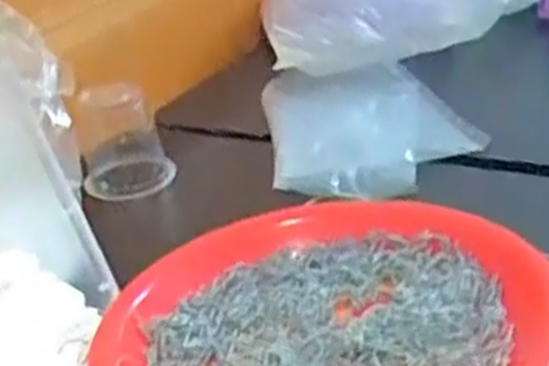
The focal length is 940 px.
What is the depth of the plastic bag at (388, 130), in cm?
69.6
